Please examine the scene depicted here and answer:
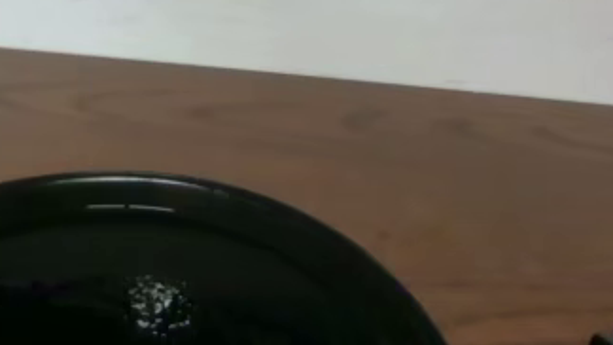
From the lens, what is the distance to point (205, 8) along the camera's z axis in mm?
586

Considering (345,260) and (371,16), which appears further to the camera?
(371,16)

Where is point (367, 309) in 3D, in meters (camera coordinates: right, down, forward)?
(0.032, 0.073, 0.333)

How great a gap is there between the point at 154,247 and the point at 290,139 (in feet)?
0.569

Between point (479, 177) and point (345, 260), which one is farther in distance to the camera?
point (479, 177)

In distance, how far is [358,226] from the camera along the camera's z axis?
0.415m

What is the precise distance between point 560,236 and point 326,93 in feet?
0.830

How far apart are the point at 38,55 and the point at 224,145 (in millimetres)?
260

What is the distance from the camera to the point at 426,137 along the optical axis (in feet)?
1.739

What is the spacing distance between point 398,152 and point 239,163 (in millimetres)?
131

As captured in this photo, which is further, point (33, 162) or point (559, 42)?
point (559, 42)

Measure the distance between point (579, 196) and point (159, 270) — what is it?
0.314 metres

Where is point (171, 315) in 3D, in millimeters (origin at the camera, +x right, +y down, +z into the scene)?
(-72, 76, 326)

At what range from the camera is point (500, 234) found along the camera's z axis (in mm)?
421

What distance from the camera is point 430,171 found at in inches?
18.95

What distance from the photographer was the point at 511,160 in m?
0.510

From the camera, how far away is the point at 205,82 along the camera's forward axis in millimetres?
588

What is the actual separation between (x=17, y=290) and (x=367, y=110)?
1.117 feet

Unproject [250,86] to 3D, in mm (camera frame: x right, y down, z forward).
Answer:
(-54, -83, 588)

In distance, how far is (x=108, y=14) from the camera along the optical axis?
0.595 meters

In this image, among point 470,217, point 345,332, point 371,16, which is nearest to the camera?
point 345,332

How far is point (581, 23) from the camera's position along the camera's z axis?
575 mm

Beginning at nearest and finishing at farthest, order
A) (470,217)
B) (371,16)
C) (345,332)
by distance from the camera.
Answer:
(345,332) < (470,217) < (371,16)
